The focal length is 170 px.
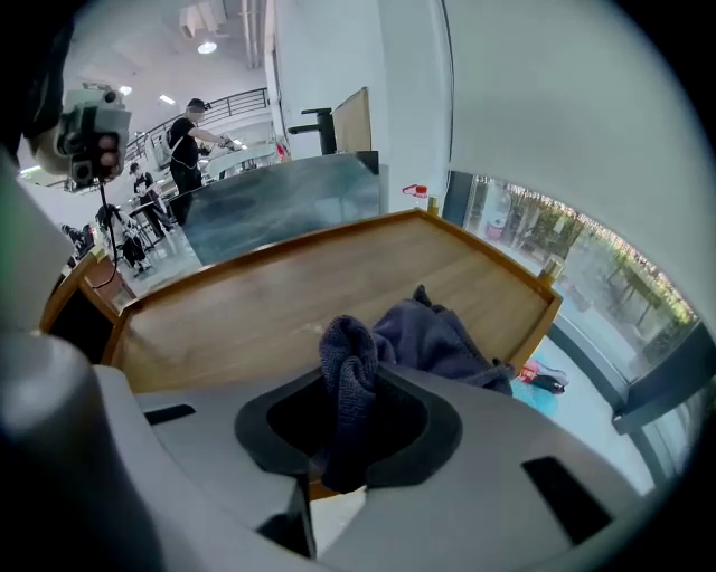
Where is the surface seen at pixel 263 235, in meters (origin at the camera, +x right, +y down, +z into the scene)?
(-0.228, -0.110, 0.380)

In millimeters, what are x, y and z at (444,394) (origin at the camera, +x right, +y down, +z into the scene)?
(38, 50, 60)

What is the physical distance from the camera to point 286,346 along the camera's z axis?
14.7cm

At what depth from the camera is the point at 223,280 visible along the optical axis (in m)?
0.221

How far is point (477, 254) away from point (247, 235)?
47.0 centimetres

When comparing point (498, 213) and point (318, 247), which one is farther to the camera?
point (498, 213)

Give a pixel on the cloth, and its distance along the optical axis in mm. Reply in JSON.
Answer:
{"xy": [350, 375], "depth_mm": 82}

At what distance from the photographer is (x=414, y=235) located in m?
0.270

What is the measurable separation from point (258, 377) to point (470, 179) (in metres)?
0.795

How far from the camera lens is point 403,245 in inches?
9.85

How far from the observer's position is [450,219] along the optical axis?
59.4 cm

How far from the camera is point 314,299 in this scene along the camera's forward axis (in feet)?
0.615

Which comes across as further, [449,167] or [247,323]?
[449,167]

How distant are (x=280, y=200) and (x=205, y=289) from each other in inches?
9.94

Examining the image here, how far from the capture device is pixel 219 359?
13.8cm

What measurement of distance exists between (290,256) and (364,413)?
231 mm

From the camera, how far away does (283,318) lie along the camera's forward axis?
17.1cm

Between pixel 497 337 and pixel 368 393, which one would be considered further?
pixel 497 337
